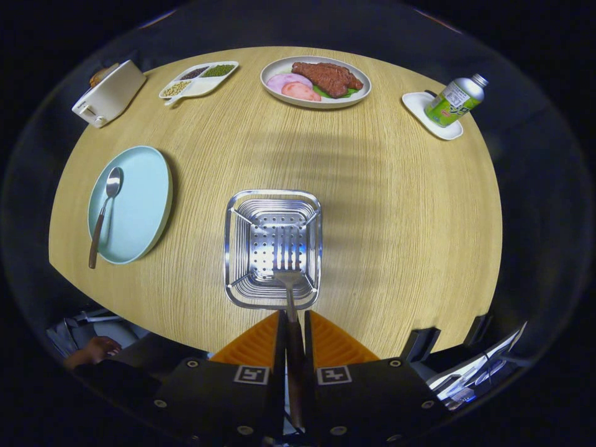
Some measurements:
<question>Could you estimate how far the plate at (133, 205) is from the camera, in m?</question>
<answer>I'd estimate 0.248 metres.</answer>
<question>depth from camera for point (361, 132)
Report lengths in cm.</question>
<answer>About 27.3 centimetres.</answer>
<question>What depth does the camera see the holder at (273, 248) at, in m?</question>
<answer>Maybe 0.239 metres.</answer>
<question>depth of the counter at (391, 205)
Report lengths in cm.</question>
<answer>I'd say 25.7 centimetres.</answer>
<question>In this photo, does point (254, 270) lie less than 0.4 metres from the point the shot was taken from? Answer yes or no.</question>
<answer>yes</answer>
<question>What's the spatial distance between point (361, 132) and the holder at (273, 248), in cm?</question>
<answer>The distance is about 23.4 centimetres.</answer>
